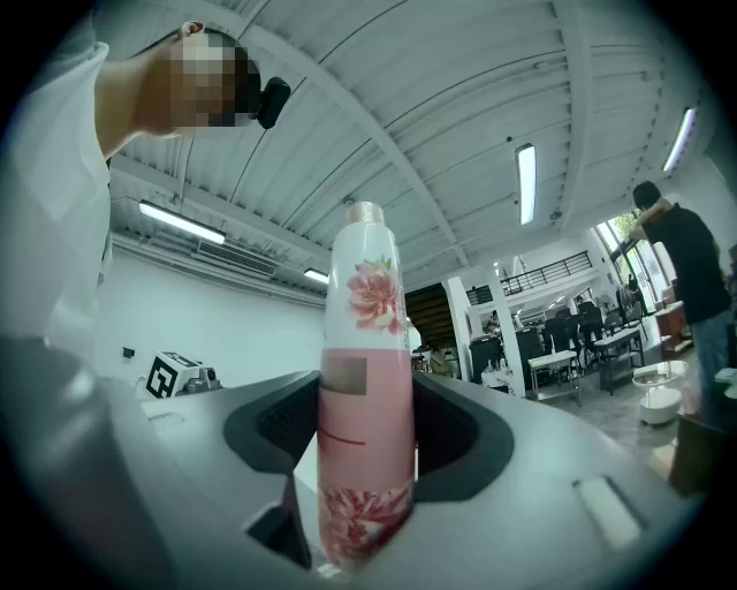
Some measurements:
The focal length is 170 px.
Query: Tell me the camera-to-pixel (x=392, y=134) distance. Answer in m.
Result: 1.17 m
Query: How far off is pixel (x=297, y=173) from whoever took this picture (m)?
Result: 1.45 m
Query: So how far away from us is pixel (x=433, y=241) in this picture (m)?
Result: 2.67 m
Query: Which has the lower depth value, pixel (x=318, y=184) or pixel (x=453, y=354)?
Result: Pixel (x=318, y=184)
